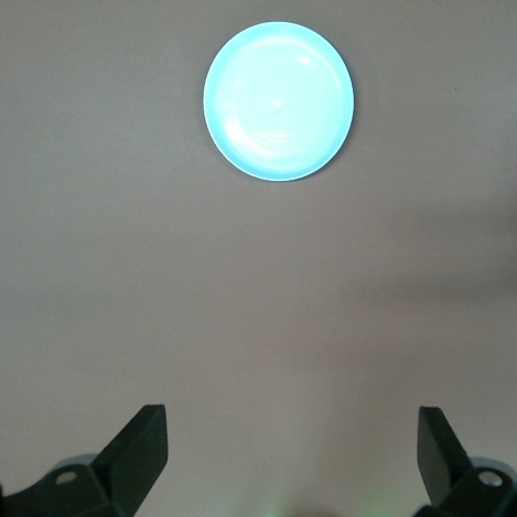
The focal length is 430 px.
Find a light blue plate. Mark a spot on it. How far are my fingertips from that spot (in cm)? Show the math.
Where the fingertips would meet: pixel (291, 430), depth ~ 16.4 cm
Light blue plate: pixel (279, 94), depth ~ 53.0 cm
Forward = object depth - fingertip depth = 53.0 - 16.4 = 36.6 cm
Right of the fingertips ~ -3.9 cm
Down from the fingertips ~ -28.0 cm
Straight-line distance = sqrt(forward**2 + right**2 + down**2) = sqrt(36.6**2 + (-3.9)**2 + (-28.0)**2) = 46.2 cm
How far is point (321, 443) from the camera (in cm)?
64.6
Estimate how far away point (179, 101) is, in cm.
54.2
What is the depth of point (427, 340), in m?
0.60
